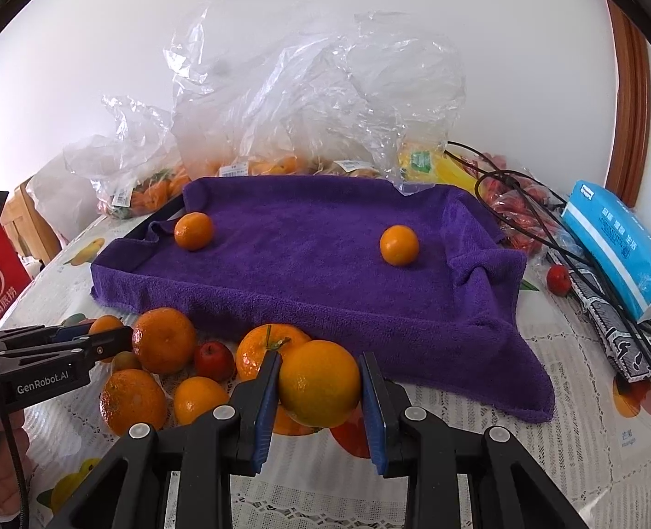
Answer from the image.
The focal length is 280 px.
The nearer to the camera, of the spot at pixel (x=266, y=137) and the spot at pixel (x=317, y=249), is the spot at pixel (x=317, y=249).
The distance between the lens and the spot at pixel (x=363, y=179) is 0.30 m.
The direct distance between the spot at pixel (x=266, y=137) and the spot at pixel (x=291, y=489) works out to 0.34 m.
The depth offset of the spot at pixel (x=262, y=138) relative to the spot at pixel (x=291, y=489) is 0.21 m.
Measured from the camera, the spot at pixel (x=288, y=293) is 0.21 m away.
Seen from the camera, the spot at pixel (x=371, y=322) lies at a depth of 0.14 m.
